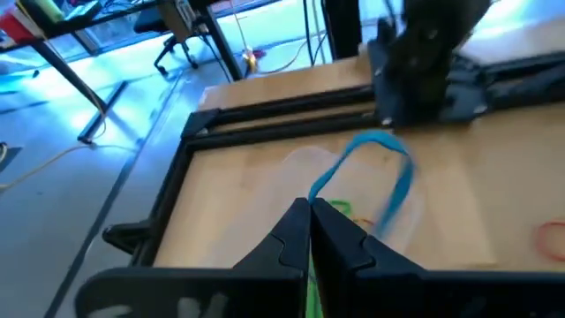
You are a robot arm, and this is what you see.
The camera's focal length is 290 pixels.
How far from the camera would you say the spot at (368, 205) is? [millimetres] 328 mm.
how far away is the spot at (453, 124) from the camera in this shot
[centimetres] 35.7 cm.
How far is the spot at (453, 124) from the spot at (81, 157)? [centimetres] 282.3 cm.
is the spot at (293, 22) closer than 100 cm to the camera No.
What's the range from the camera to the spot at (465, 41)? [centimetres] 29.2 cm.
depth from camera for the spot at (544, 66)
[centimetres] 34.0 cm.
